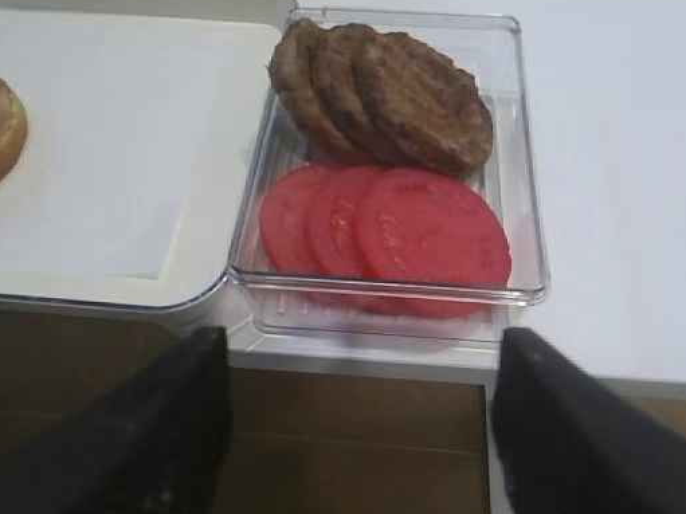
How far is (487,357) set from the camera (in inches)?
11.77

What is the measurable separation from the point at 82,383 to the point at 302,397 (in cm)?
37.3

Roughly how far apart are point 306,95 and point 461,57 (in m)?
0.118

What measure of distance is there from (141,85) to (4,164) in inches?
3.68

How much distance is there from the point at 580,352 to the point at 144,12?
35.5 cm

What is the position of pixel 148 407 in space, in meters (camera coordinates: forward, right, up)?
(0.094, -0.027, -0.021)

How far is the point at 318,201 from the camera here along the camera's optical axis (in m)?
0.312

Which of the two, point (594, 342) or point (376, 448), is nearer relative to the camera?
point (594, 342)

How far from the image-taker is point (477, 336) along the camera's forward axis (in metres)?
0.304

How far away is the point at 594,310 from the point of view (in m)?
0.314

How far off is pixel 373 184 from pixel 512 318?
9.2cm

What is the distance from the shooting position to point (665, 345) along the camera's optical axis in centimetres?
30.3

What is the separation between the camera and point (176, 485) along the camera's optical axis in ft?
0.335

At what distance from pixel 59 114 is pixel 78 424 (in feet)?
1.157

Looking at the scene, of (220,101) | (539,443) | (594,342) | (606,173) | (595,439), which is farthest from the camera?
(220,101)

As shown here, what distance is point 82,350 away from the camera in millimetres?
1177

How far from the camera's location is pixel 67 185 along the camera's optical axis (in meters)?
0.361

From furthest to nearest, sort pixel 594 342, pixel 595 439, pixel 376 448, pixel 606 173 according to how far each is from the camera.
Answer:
pixel 376 448, pixel 606 173, pixel 594 342, pixel 595 439

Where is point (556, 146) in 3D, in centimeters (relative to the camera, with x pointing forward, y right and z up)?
(37.8, 12.5, 6.4)

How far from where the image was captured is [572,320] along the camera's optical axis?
0.311m

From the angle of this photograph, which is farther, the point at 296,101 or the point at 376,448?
the point at 376,448

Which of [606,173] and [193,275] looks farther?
[606,173]

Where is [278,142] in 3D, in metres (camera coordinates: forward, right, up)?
(0.349, -0.034, 0.061)
